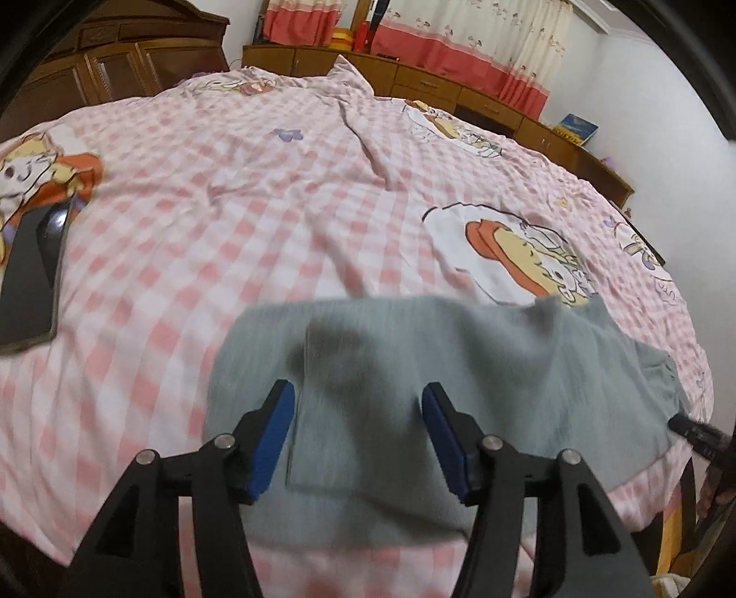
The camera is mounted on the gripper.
Question: Where along the depth axis is the pink checked bedspread at (x=229, y=183), counting from the camera?
Answer: 27.5 cm

Question: Where along the depth axis is point (x=461, y=511), counting from the camera?
Answer: 10.4 cm

Question: Where along the depth axis is point (x=468, y=369), counting from the camera?
Answer: 14.0 cm

Question: Where along the depth axis is point (x=415, y=363), counting from the camera?
Answer: 13.6 cm

Question: Where along the depth axis is point (x=324, y=192), counting from the camera?
Answer: 32.3 cm

Question: Where along the depth axis is point (x=298, y=359), counting from the camera?
Answer: 14.4 cm

Question: Estimate depth: point (x=194, y=97).
Answer: 39.1 cm

